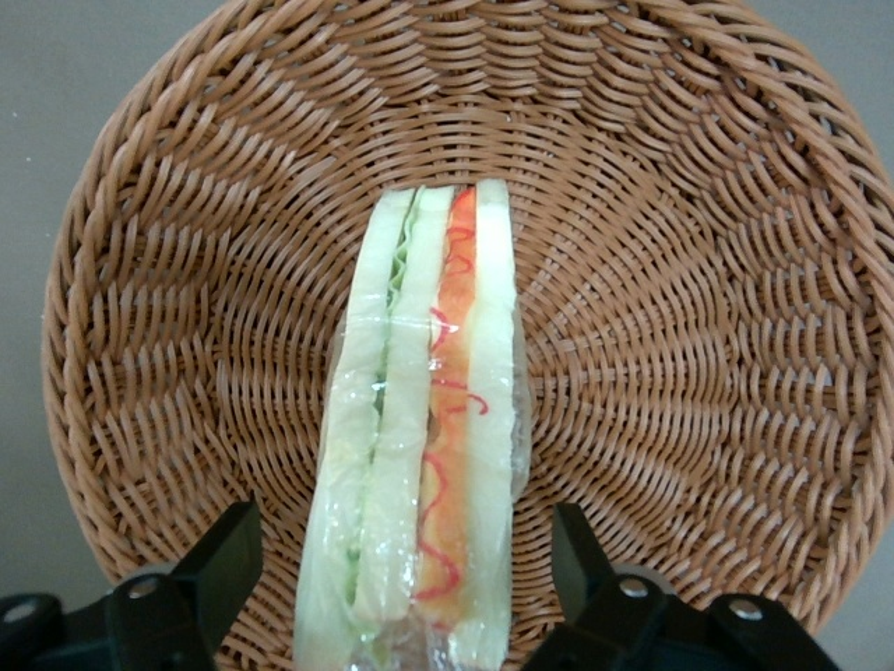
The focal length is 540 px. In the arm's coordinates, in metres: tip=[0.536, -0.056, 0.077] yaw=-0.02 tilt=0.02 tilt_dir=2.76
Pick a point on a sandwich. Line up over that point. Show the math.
Sandwich: pixel (419, 420)
Spot straight below the gripper: (410, 516)
Gap right in the image: about 0.004 m
Gap up in the image: about 0.035 m
Image right, in the arm's axes = (cos(yaw), sin(yaw)) = (cos(-0.02), sin(-0.02)) = (1.000, -0.020)
Image up, in the arm's axes = (-sin(yaw), cos(yaw)) = (0.020, 1.000)
Move = gap right * image right + gap up * image up = 0.004 * (1.000, -0.020) + 0.035 * (0.020, 1.000) = (0.005, 0.035) m
Target = tip + move = (0.536, -0.056) + (0.005, 0.035) = (0.541, -0.021) m
Distance to move = sqrt(0.005^2 + 0.035^2) = 0.035 m
Lined up before the move (within 0.02 m)? 0.035 >= 0.02, so no
